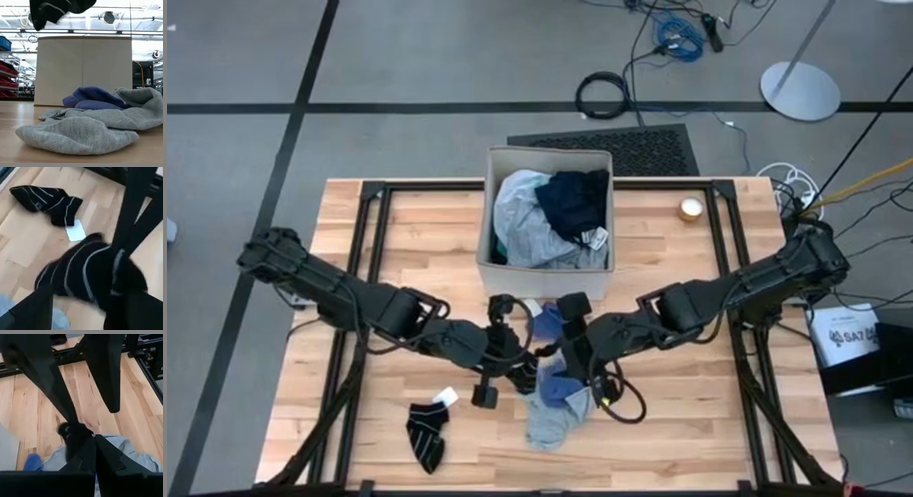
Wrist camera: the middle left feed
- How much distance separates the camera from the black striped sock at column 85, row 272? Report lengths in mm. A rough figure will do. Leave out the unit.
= 114
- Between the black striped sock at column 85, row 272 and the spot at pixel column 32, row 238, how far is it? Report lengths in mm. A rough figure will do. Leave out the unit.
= 310
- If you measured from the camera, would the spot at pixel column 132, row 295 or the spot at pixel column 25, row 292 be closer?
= spot at pixel column 132, row 295
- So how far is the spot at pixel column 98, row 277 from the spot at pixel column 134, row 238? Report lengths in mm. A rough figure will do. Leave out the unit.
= 28
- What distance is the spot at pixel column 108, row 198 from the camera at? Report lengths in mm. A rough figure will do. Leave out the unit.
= 517
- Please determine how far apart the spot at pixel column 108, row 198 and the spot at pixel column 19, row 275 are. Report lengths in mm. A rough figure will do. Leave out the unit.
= 276
